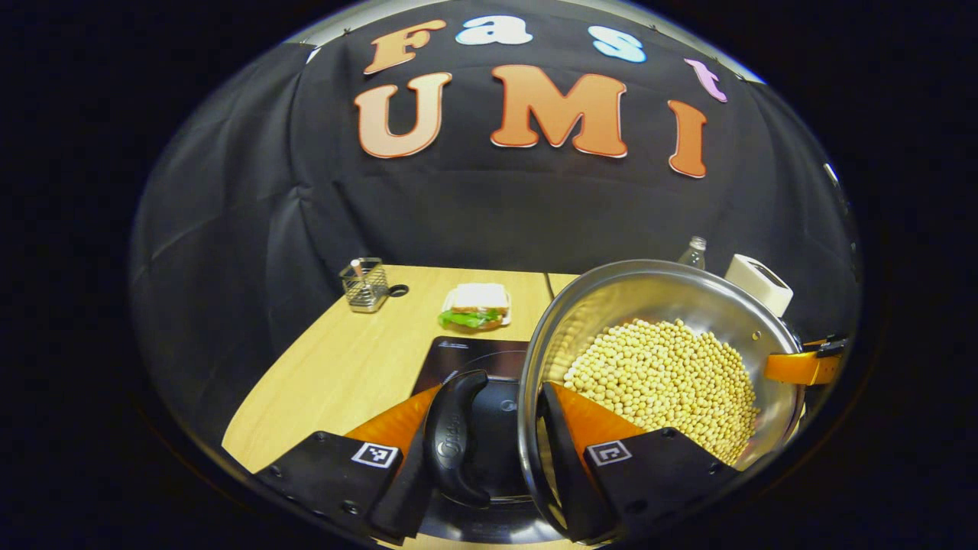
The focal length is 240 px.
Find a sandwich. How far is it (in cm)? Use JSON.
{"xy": [477, 308], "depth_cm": 42.6}
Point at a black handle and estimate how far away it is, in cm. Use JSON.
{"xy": [449, 444], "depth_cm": 7.4}
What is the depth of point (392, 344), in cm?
37.3
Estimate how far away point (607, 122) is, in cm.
40.1
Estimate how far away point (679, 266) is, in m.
0.182
